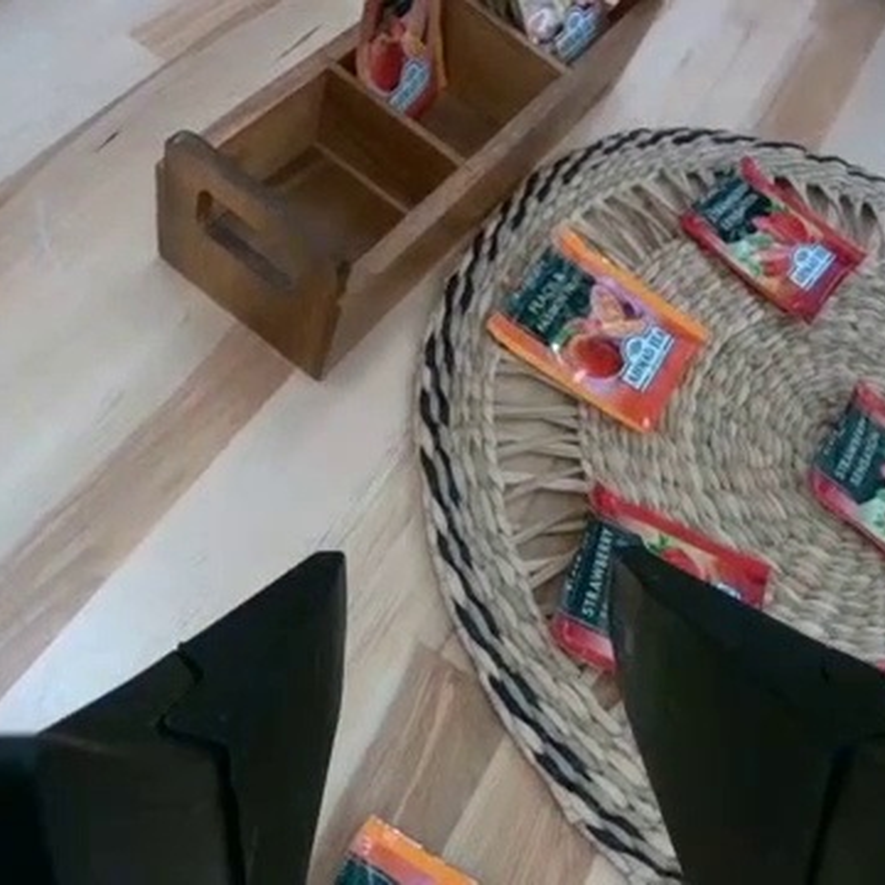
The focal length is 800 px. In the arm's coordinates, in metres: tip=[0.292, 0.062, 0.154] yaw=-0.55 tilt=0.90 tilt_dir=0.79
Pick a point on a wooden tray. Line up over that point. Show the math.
Wooden tray: pixel (355, 151)
Where the gripper would land: (305, 759)
Gap right in the picture: about 0.001 m
Gap up in the picture: about 0.221 m
Picture right, in the arm's axes = (cos(yaw), sin(yaw)) = (cos(-0.55), sin(-0.55)) = (0.853, -0.523)
Picture up, in the arm's axes = (-sin(yaw), cos(yaw)) = (0.523, 0.853)
Move = gap right * picture right + gap up * picture up = 0.001 * (0.853, -0.523) + 0.221 * (0.523, 0.853) = (0.116, 0.188) m
Target = tip + move = (0.292, 0.062) + (0.116, 0.188) = (0.408, 0.250) m
Distance to move = sqrt(0.116^2 + 0.188^2) = 0.221 m
Lined up before the move (within 0.02 m)? 0.221 >= 0.02, so no
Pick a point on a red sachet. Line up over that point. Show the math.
Red sachet: pixel (404, 60)
Where the gripper would land: (305, 759)
Gap right in the picture: about 0.015 m
Gap up in the picture: about 0.259 m
Picture right, in the arm's axes = (cos(yaw), sin(yaw)) = (cos(-0.55), sin(-0.55)) = (0.853, -0.523)
Picture up, in the arm's axes = (-sin(yaw), cos(yaw)) = (0.523, 0.853)
Move = gap right * picture right + gap up * picture up = 0.015 * (0.853, -0.523) + 0.259 * (0.523, 0.853) = (0.148, 0.213) m
Target = tip + move = (0.292, 0.062) + (0.148, 0.213) = (0.440, 0.275) m
Distance to move = sqrt(0.148^2 + 0.213^2) = 0.259 m
Lined up before the move (within 0.02 m)? 0.259 >= 0.02, so no
